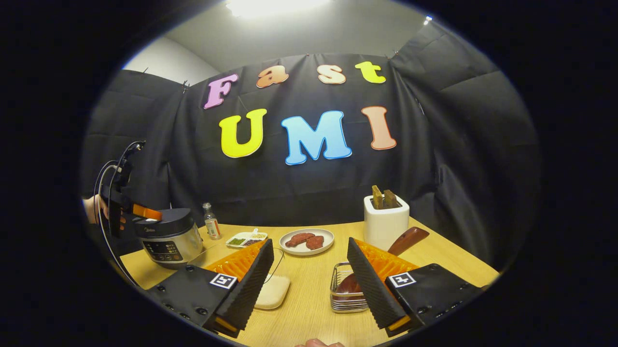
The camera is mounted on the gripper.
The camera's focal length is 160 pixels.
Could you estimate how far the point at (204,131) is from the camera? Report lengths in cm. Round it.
~82 cm
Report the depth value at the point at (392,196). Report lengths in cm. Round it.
~40 cm
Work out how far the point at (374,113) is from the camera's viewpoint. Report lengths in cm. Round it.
~81 cm
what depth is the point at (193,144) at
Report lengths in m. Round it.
~0.82 m
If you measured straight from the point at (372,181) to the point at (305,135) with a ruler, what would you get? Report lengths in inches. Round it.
~18 in
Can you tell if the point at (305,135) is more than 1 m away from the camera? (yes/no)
no
